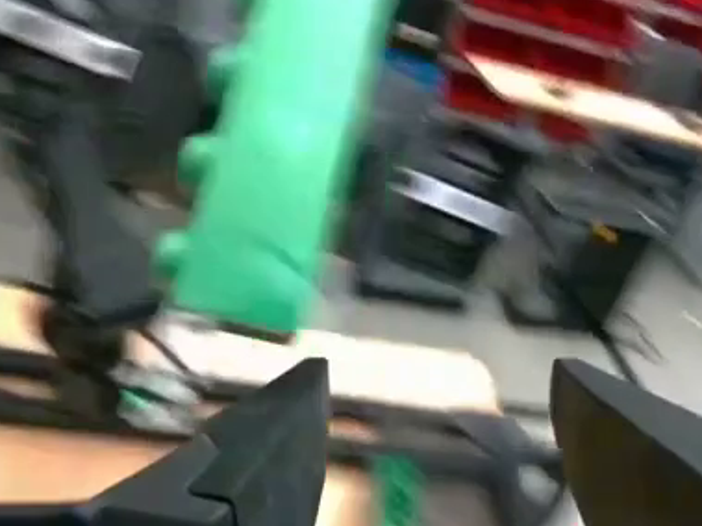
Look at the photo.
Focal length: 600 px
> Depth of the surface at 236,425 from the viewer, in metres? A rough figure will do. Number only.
0.08
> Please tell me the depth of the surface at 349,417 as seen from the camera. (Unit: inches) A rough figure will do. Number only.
22
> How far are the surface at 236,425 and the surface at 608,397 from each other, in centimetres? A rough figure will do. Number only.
5
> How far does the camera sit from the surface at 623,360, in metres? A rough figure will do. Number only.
2.28
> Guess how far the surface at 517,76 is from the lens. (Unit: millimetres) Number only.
2864
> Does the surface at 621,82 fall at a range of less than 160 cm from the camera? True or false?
False.
